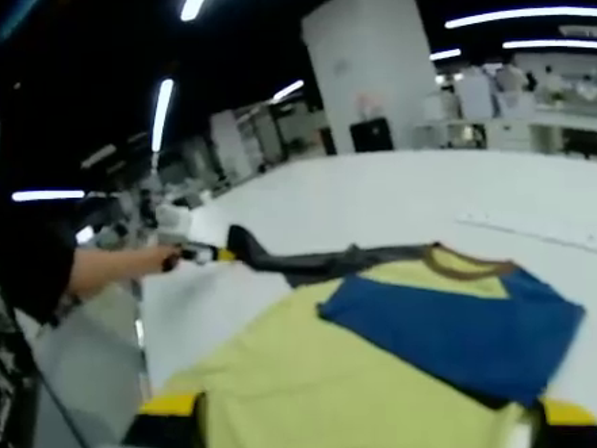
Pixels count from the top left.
Q: The blue panel at (459, 322) — depth?
A: ~24.7 cm
Q: Say how much deeper the spot at (372, 61) sits than the dark sleeve at (324, 261).
A: ~217.3 cm
Q: Let me check the distance from the blue panel at (459, 322) to the garment at (351, 431).
A: ~15.8 cm
Q: How far away does the thin pale strip at (540, 234) sit from the point where this was shot?
A: ~32.9 cm
